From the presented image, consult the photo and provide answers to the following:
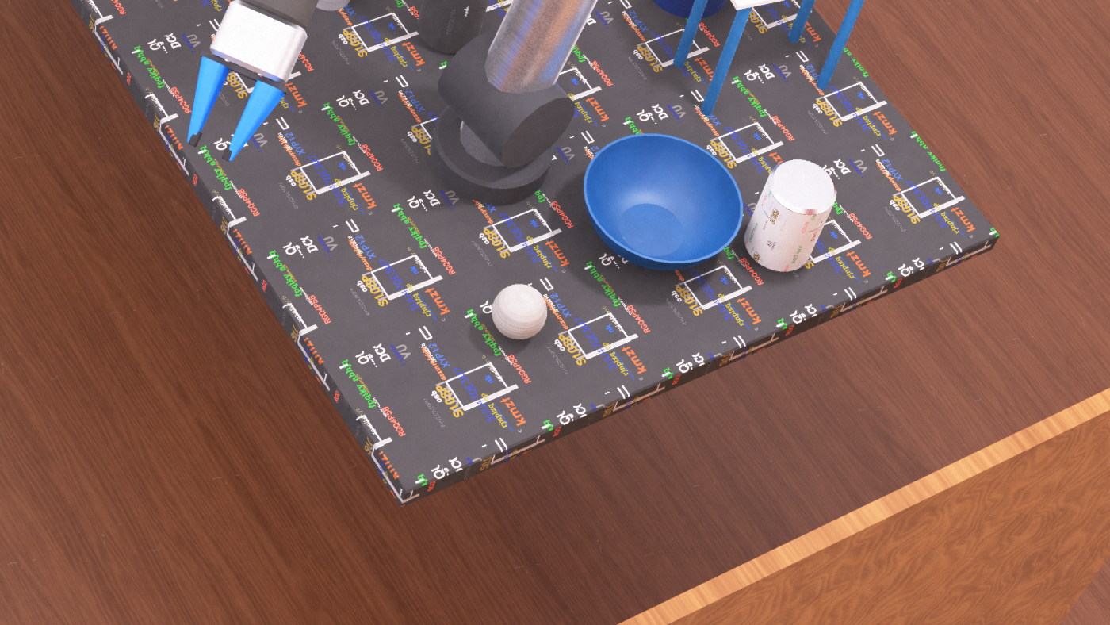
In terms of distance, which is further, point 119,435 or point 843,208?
point 119,435

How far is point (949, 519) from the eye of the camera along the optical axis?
100.43 inches

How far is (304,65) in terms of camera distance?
2.901 metres

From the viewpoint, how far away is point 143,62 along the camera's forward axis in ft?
9.377

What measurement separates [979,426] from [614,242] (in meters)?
0.999

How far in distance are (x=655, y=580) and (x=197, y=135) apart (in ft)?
3.661

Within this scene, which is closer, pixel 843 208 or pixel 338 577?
pixel 843 208

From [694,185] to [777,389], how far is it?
0.739 meters

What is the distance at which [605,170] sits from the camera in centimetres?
285.1

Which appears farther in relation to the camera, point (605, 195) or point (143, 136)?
point (143, 136)

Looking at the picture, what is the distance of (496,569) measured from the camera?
10.863ft

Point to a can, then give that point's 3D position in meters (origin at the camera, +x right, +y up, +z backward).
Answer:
(790,215), at (0.246, 0.102, -2.783)

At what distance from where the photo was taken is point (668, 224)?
2866 mm

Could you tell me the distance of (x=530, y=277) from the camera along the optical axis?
2793 millimetres

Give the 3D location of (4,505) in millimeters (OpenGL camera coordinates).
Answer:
(-668, -234, -3226)

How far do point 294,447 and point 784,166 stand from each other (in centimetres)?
85.7

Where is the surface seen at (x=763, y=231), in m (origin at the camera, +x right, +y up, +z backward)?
(0.222, 0.085, -2.824)

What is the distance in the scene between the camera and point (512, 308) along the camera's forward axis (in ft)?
8.859

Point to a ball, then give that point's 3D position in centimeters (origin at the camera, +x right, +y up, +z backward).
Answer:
(519, 312), at (-3.6, 0.0, -269.9)
